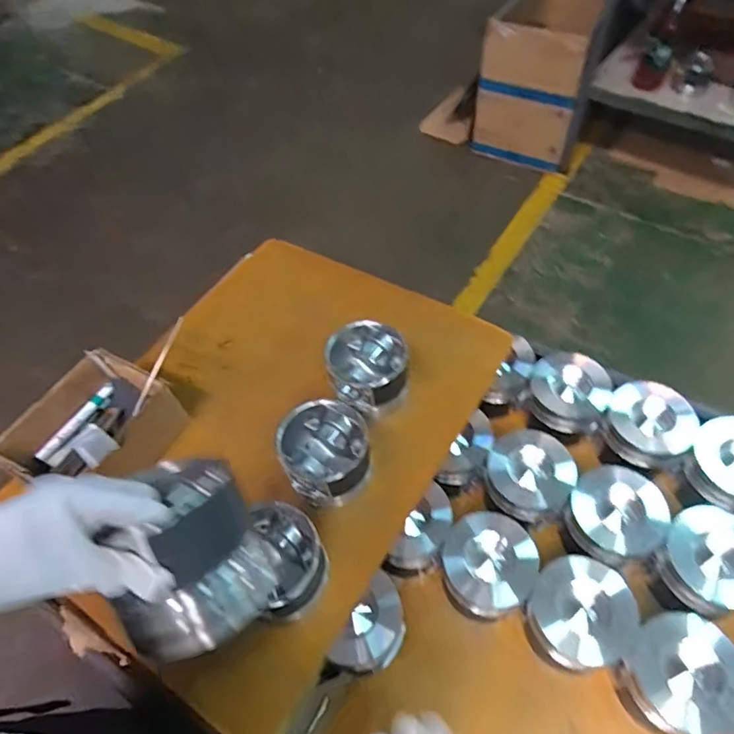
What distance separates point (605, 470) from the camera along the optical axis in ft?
2.236

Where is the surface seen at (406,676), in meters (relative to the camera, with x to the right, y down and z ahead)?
(0.051, 0.395, 0.676)

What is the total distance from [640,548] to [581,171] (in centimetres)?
191.0

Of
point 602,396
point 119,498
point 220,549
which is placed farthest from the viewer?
point 602,396

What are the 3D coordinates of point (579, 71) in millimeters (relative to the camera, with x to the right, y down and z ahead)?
(696, -966, 1732)

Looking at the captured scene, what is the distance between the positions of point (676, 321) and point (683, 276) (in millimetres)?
185

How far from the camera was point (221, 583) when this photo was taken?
36.3 cm

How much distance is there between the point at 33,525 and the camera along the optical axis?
1.022 ft

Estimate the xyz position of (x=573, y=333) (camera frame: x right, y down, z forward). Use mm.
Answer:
(698, -115, 1786)

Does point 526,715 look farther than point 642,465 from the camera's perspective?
No

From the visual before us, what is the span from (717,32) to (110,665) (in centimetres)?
219.8

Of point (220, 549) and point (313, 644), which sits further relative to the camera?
point (313, 644)

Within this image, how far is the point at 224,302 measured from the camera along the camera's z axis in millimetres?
959

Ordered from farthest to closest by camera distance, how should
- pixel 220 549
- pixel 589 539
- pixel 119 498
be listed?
pixel 589 539, pixel 220 549, pixel 119 498

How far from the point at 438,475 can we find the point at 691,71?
1.754m

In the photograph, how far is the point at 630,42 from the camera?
1937mm

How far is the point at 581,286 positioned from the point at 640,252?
0.259 metres

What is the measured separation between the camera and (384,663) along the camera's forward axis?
65.2 centimetres

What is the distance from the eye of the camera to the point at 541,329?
1798 millimetres

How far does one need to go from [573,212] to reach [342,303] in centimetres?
141.8

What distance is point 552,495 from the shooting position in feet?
2.397

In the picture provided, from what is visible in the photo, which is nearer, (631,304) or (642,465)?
(642,465)

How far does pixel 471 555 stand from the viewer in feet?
2.191
